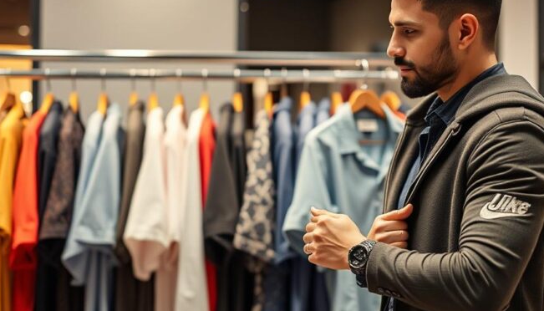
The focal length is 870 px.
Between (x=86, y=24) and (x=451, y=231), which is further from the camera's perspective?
(x=86, y=24)

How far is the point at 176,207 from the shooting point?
2.84 m

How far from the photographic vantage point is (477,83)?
5.43ft

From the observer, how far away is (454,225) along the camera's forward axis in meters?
1.56

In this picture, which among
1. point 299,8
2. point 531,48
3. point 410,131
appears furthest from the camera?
point 299,8

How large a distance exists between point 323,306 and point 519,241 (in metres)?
1.50

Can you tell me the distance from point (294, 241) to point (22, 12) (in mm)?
2389

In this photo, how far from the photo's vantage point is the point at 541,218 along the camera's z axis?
56.9 inches

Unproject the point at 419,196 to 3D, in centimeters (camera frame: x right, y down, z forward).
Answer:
(28, 8, 165)

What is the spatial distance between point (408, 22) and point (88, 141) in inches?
60.1

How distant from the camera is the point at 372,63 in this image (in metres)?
3.05

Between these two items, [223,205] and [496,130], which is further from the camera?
[223,205]

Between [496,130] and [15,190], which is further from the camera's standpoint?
[15,190]

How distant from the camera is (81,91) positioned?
3630 mm

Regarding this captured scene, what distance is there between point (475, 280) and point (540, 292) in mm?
207

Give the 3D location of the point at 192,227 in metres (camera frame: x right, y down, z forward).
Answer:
(-0.26, 0.23, 2.84)

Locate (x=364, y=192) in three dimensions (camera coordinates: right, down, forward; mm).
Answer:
(305, 122, 2851)

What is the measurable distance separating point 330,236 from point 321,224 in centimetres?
3

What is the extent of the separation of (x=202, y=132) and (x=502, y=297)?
1.68m

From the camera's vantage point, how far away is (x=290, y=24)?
7.62 meters

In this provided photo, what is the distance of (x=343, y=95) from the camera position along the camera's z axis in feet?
10.7

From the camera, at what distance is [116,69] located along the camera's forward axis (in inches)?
150

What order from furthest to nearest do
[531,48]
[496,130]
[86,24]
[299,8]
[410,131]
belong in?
[299,8] → [531,48] → [86,24] → [410,131] → [496,130]
